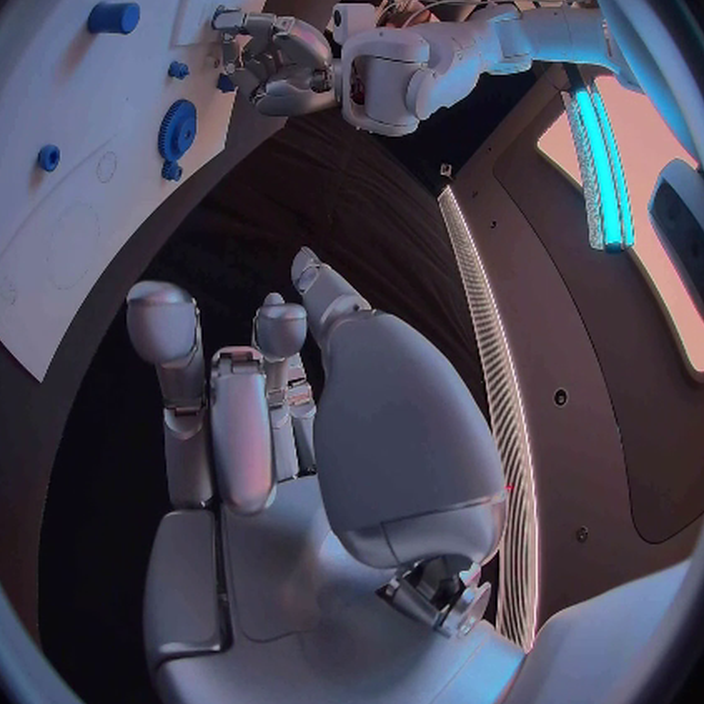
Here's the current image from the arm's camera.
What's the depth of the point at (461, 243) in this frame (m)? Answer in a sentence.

From where the picture was taken, the point at (461, 243) is about 2.069 metres away.

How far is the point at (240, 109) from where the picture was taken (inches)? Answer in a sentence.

The z-distance from the camera to the point at (240, 109) is 10.8 inches.

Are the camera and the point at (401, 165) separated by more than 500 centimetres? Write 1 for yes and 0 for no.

0

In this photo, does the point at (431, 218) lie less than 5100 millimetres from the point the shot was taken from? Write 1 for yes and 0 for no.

1

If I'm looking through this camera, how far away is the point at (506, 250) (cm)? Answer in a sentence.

The point at (506, 250) appears at a camera distance of 156.0 centimetres.

